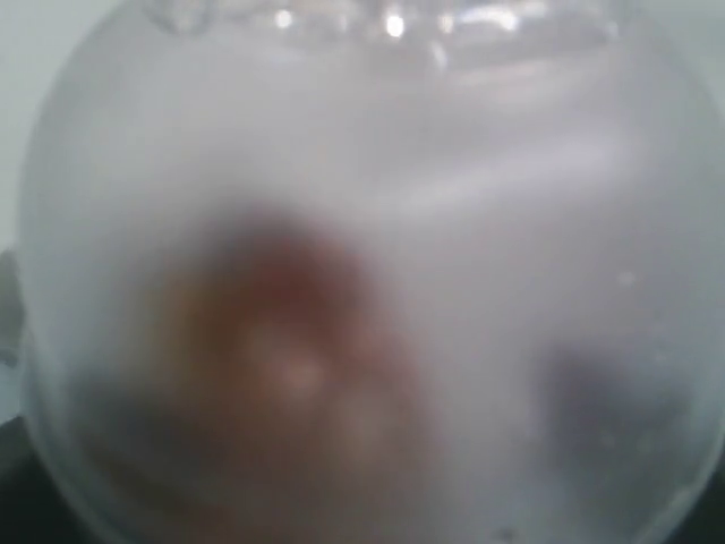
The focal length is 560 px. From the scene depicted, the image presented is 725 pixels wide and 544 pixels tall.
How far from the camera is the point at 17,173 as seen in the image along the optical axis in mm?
247
